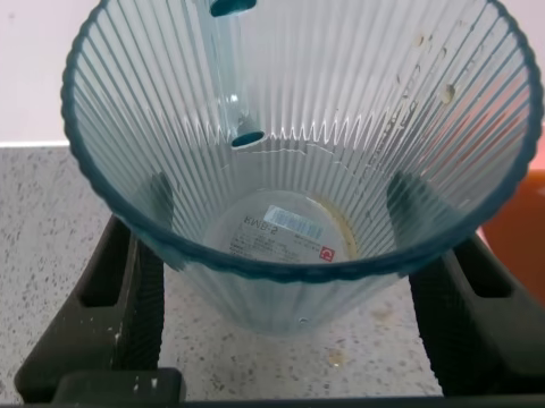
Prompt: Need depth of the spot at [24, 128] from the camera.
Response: Approximately 331 mm.

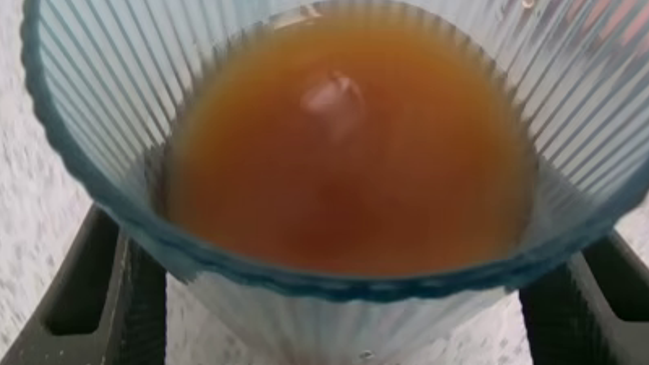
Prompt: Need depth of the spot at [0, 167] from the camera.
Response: Approximately 254 mm.

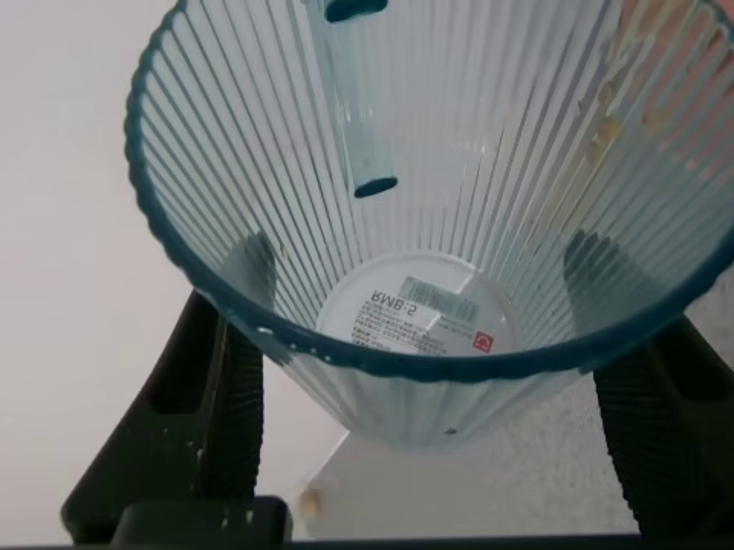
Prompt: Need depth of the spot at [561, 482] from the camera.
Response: Approximately 382 mm.

